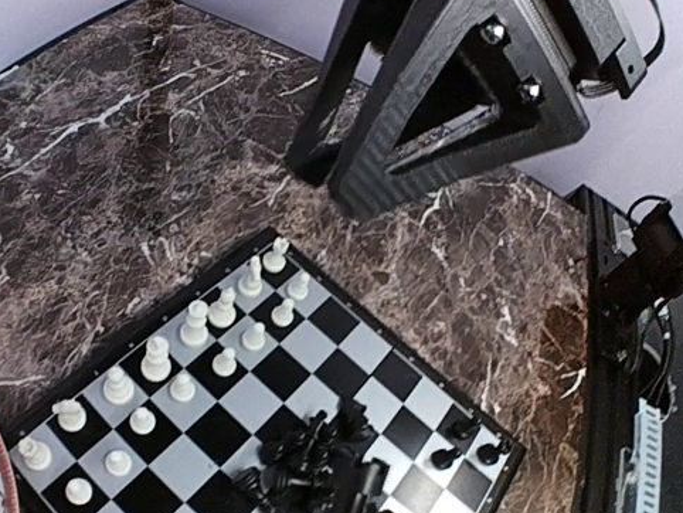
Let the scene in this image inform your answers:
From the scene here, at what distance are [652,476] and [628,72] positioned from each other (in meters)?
0.458

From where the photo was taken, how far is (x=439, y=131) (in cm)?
14.9

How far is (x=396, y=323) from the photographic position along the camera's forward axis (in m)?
0.407

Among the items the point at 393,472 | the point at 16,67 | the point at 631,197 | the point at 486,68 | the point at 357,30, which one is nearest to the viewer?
the point at 486,68

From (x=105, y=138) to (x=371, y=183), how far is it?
381mm

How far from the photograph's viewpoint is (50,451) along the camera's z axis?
9.39 inches

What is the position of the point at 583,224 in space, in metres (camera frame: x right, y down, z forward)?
(0.332, -0.045, 0.614)

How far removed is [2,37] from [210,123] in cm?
27.9

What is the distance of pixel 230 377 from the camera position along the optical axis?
312 mm

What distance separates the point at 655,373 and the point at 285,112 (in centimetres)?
53.4

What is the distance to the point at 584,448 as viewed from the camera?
39.6 cm

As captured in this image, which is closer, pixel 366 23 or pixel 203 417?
pixel 366 23

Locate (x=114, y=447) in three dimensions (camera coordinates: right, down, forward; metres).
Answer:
(-0.137, 0.115, 0.257)

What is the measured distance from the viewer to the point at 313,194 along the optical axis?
0.465m

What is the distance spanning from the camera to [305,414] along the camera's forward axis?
0.315 m

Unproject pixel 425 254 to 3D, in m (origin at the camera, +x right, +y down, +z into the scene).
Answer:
(0.082, -0.002, 0.469)

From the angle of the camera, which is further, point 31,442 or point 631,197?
point 631,197

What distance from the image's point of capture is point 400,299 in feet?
1.393

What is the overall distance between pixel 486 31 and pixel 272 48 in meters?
0.553

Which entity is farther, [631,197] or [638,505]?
[631,197]

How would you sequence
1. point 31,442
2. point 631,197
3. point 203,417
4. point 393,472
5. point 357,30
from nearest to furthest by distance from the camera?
1. point 357,30
2. point 31,442
3. point 203,417
4. point 393,472
5. point 631,197

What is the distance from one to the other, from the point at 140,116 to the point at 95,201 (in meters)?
0.124

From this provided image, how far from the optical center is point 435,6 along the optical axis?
0.113m
